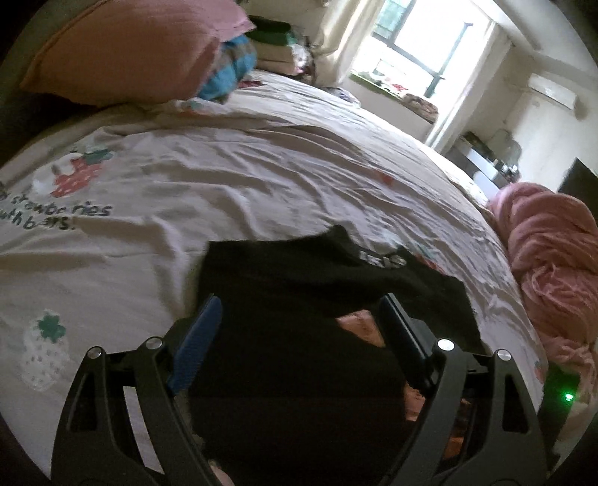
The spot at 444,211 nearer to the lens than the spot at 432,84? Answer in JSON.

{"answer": true}

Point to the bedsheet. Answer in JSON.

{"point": [232, 194]}

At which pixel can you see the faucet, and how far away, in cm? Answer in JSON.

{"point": null, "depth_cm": null}

